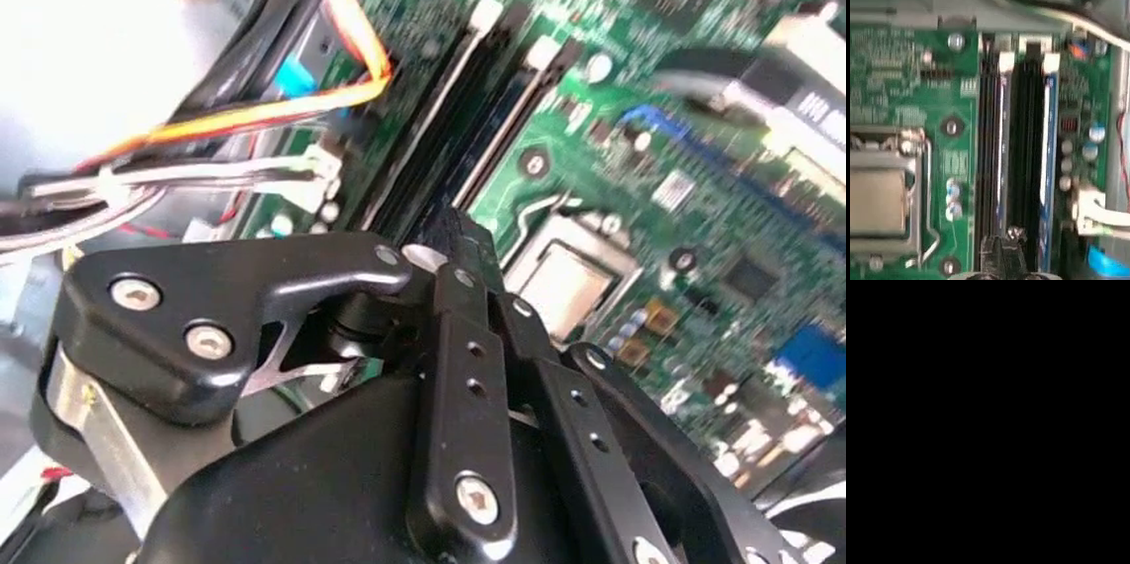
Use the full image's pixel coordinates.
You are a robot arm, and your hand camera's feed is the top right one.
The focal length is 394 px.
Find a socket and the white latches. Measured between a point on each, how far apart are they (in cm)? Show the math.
Socket: pixel (875, 198), depth ≈ 19.7 cm
White latches: pixel (1006, 63), depth ≈ 18.2 cm
Difference across the image ≈ 9.3 cm
Depth difference = 19.7 - 18.2 = 1.5 cm
Distance = √(difference across the image² + depth difference²) = √(9.3² + 1.5²) = 9.4 cm
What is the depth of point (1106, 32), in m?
0.188
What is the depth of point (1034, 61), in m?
0.185
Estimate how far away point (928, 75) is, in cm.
19.6
